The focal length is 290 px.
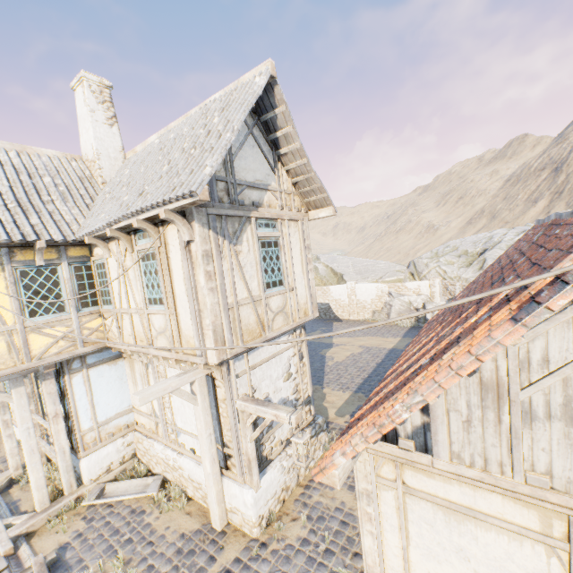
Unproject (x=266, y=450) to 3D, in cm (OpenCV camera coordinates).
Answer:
(-49, 397, 693)

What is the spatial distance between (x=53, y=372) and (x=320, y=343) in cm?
1435

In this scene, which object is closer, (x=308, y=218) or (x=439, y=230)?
(x=308, y=218)

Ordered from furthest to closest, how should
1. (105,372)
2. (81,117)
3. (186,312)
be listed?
(81,117), (105,372), (186,312)

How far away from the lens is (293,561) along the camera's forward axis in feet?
18.3

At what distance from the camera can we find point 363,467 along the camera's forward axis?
4.41 meters

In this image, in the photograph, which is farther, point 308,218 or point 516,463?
point 308,218

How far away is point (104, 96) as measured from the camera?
941 cm

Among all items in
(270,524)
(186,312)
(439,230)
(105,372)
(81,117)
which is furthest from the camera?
(439,230)

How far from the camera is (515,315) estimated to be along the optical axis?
91.4 inches

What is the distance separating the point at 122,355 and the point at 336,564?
7.72 m

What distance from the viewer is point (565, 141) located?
5616cm

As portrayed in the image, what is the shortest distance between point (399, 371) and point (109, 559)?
7253mm

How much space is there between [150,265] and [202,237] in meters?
1.67

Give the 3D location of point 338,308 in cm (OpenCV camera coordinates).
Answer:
(464, 194, 2539)

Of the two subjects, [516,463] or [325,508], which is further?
[325,508]

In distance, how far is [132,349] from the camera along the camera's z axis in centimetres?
725

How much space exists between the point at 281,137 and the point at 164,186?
132 inches

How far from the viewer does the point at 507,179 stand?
2943 inches

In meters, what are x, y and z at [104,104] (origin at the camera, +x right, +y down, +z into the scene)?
(-5.98, -5.98, 9.40)

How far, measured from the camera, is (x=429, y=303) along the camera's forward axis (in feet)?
65.7

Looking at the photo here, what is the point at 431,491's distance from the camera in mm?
3850

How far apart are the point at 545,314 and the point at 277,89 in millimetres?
6634
